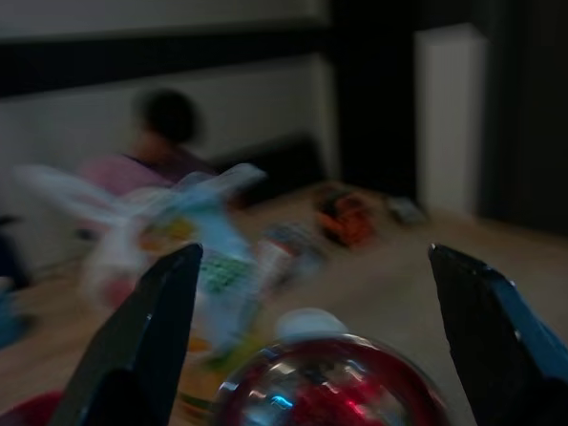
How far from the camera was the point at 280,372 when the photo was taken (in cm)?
32.5

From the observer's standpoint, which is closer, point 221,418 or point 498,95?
point 221,418

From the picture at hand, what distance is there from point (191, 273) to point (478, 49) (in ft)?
3.036

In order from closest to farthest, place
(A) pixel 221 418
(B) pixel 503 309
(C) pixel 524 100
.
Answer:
(B) pixel 503 309, (A) pixel 221 418, (C) pixel 524 100

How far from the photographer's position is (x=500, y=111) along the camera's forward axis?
0.830 metres

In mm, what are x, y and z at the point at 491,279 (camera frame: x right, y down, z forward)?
(42, 14, 78)

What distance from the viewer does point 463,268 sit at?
0.086m

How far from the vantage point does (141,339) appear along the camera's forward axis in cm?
6.8

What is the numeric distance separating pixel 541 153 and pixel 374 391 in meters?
0.741

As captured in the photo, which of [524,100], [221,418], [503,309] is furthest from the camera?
[524,100]

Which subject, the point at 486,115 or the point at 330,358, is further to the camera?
the point at 486,115

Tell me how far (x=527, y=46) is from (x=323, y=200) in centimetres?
54.2

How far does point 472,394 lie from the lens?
0.081 metres

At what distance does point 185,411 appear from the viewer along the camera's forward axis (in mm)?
340

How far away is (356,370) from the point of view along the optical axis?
32.3 centimetres

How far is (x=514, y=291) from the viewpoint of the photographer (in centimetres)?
7.5

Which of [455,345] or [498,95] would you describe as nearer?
[455,345]

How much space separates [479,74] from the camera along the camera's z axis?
0.826 metres

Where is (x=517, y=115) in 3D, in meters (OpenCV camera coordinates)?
(0.500, -0.209, 0.817)

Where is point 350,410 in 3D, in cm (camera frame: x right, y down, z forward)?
(5.2, 15.3, 30.0)

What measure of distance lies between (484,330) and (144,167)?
0.958m

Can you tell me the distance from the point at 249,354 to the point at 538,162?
0.788 meters

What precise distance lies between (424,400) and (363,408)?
47 millimetres
